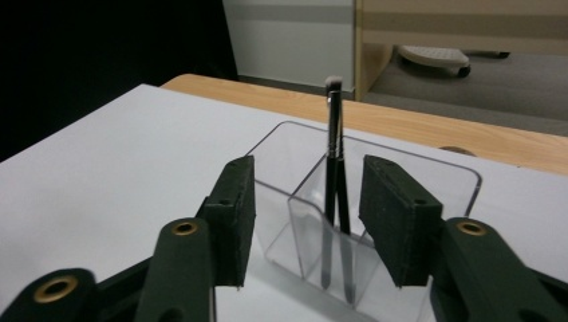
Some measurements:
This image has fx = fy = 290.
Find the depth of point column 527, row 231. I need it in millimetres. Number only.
229
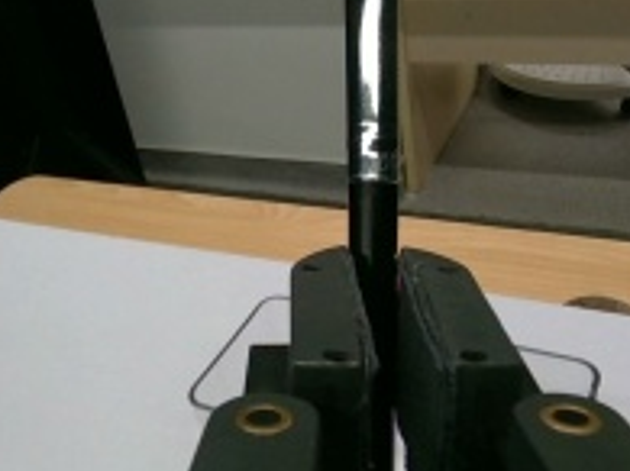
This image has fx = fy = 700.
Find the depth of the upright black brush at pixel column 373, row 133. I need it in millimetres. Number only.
101
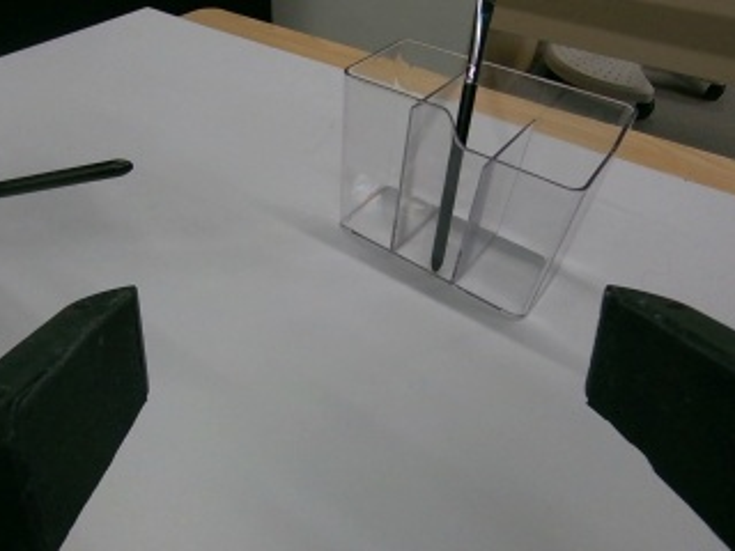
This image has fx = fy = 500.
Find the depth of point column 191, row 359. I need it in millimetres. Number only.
241
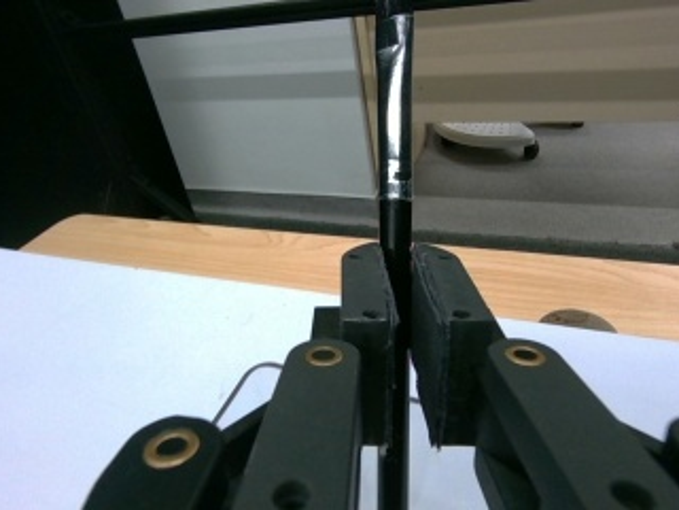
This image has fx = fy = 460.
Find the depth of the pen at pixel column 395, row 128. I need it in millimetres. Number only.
101
